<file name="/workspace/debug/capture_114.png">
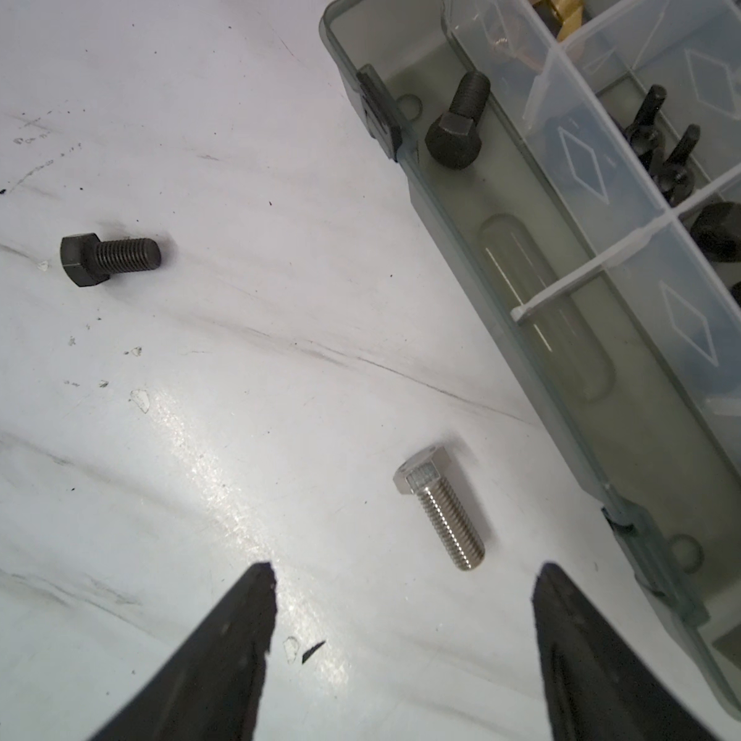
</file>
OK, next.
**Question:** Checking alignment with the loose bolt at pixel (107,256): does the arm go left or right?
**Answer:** left

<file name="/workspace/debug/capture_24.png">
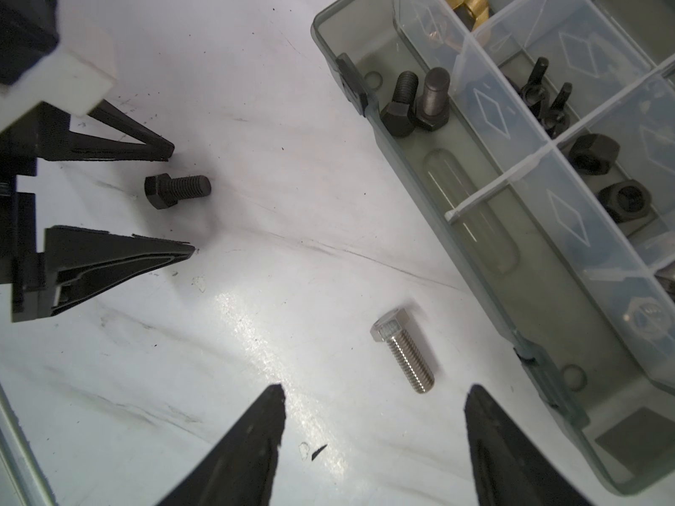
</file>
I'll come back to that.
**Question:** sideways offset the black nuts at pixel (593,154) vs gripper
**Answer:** right: 13.5 cm

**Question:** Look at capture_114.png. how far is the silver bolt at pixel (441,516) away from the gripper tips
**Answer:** 8.9 cm

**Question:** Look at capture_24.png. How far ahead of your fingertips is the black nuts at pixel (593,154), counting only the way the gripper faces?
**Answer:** 12.1 cm

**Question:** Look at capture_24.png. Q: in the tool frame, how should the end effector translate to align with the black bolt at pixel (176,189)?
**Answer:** left: 15.1 cm and up: 2.8 cm

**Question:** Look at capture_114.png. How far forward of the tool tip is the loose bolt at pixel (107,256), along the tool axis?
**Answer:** 14.5 cm

